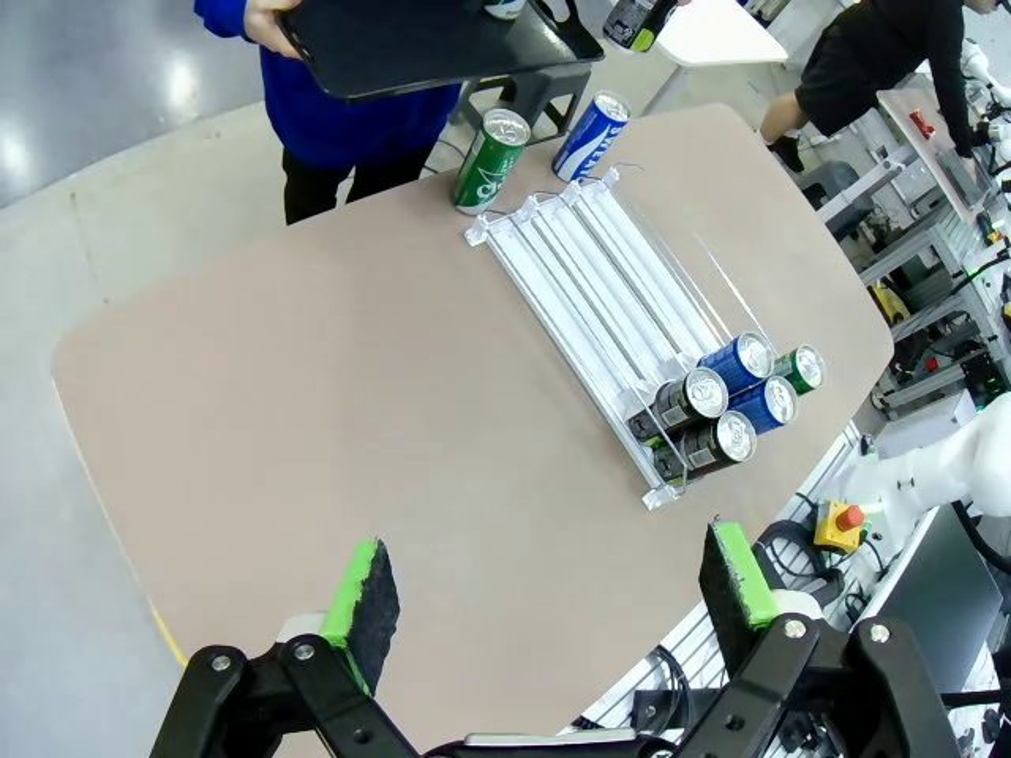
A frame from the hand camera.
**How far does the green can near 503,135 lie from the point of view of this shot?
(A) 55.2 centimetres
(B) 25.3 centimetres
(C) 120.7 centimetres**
A

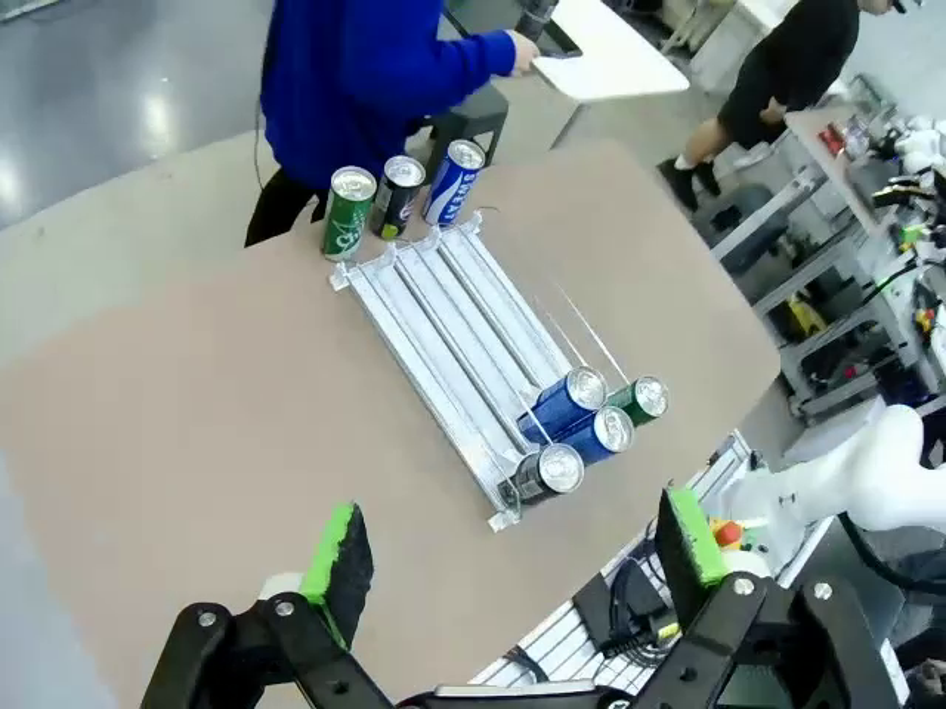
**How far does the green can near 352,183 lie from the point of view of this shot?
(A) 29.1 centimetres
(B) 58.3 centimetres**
B

